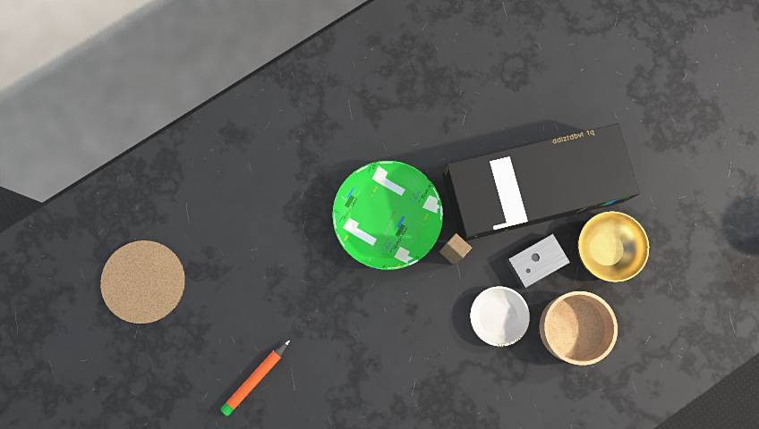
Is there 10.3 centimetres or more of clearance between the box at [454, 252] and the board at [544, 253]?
No
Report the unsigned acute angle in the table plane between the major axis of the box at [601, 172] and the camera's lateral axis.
14 degrees
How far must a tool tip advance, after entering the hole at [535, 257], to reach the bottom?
0.8 centimetres
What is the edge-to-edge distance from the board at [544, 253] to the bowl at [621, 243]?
1.2 centimetres
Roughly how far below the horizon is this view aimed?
81 degrees
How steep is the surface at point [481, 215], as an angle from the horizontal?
0 degrees
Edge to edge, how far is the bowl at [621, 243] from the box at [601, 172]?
0.8 centimetres
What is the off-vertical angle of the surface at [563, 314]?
90 degrees
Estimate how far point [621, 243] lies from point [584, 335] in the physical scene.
12.0 centimetres
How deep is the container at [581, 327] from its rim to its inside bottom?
2.9 centimetres
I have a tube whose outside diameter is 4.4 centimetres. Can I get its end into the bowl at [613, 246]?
Yes
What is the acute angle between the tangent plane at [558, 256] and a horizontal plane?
0 degrees
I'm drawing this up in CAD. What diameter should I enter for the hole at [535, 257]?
1.0 centimetres
